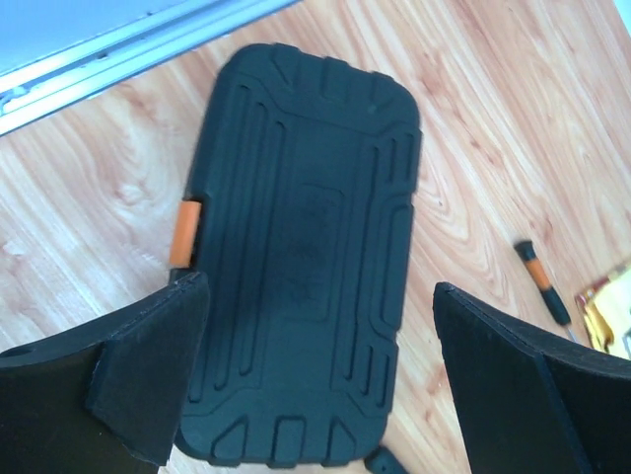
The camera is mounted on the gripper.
Which direction and how far sideways to align the fingertips with the orange-and-black screwdriver (metres)? Roughly is fine.
right: 0.18 m

How far must I push the gripper forward so the fingertips line up with the orange-and-black screwdriver (metres)? Roughly is fine.
0.14 m

